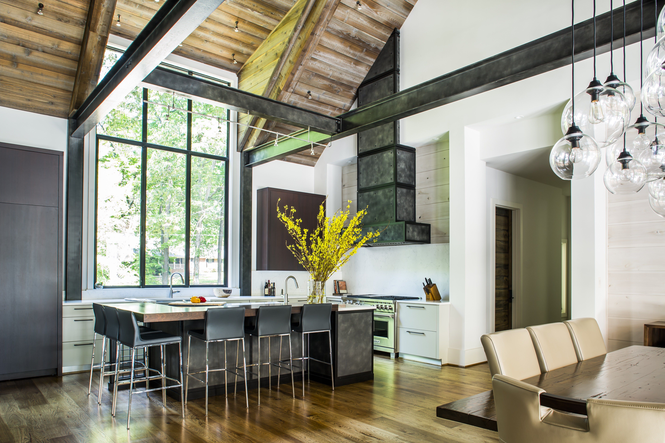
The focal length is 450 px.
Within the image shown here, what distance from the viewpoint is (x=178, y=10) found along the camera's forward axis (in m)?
3.19

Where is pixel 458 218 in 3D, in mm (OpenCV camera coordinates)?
(1669, -40, 5977)

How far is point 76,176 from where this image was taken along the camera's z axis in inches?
225

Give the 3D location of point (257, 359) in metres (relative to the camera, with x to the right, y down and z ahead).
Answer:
(-0.79, 1.45, 4.73)

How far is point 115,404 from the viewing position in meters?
4.02

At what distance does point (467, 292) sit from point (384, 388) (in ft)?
6.10

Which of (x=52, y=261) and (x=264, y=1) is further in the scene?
(x=264, y=1)

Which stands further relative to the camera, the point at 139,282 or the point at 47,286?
the point at 139,282

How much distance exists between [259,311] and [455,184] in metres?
3.24

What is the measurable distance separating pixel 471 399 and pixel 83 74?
5307 millimetres

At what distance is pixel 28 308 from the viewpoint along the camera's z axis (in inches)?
197

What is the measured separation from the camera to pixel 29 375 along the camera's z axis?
4.98 m

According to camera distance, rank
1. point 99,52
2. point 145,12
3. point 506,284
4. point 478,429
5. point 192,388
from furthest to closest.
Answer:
point 506,284 > point 145,12 > point 99,52 > point 192,388 > point 478,429

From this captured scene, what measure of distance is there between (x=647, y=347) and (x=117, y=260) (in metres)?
6.14

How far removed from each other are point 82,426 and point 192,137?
4.68 meters

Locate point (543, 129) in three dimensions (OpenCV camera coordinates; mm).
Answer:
(2586, -1128, 5531)

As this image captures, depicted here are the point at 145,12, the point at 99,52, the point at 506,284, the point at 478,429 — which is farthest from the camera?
the point at 506,284

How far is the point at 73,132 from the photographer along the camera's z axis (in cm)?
564

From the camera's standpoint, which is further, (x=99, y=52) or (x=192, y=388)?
(x=99, y=52)

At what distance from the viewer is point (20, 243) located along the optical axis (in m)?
5.00

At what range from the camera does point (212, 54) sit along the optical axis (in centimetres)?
712

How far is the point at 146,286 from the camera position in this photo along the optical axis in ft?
21.3

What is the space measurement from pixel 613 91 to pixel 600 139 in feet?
1.27
